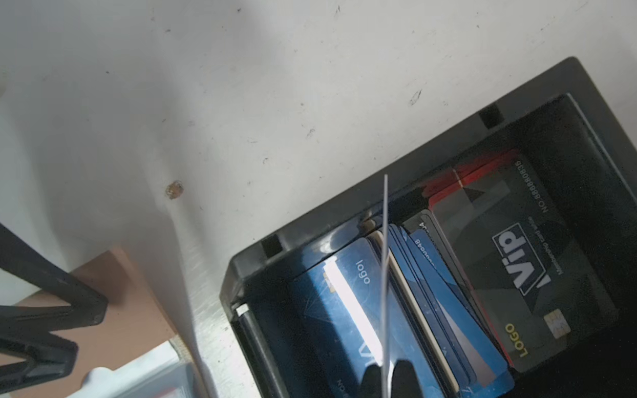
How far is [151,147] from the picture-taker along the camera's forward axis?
240 millimetres

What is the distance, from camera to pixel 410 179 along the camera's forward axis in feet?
0.40

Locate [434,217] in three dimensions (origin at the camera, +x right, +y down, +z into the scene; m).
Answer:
(0.061, 0.009, 0.171)

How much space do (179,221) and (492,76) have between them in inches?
8.22

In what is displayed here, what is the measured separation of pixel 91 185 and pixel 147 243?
0.06 meters

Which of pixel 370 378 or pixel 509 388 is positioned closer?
pixel 370 378

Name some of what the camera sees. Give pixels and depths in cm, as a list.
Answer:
- cards [435,320]: 16.5 cm

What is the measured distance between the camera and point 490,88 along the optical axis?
190mm

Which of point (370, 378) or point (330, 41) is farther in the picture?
point (330, 41)

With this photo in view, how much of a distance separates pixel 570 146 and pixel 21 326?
24.8 cm

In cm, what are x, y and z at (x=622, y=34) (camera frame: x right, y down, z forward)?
(17.6, -8.9, 17.6)

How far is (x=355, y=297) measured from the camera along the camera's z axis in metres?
0.18

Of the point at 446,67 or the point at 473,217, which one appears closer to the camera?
the point at 473,217

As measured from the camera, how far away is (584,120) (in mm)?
109

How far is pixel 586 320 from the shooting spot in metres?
0.15

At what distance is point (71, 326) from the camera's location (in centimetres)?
20.9

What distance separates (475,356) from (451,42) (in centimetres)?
16.4

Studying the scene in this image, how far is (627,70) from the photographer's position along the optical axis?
0.17 meters
